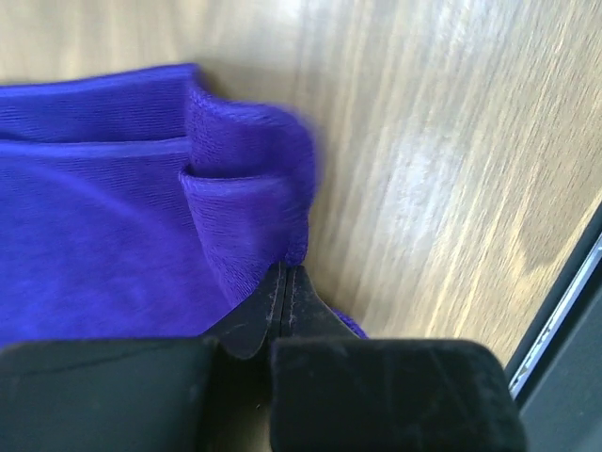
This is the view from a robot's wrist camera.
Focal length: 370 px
How far is the spot at pixel (284, 268) from where the picture was taken (metres)?
=> 0.136
Estimate depth: the spot at pixel (569, 75). In metres, please.
=> 0.140
Report the depth value at the spot at pixel (277, 129). In metres, please.
=> 0.141
For the spot at pixel (24, 95) and the spot at pixel (561, 368), which is farther from the camera?
=> spot at pixel (561, 368)
From where this photo was taken, how far away is the spot at pixel (165, 29) (metres)?
=> 0.148
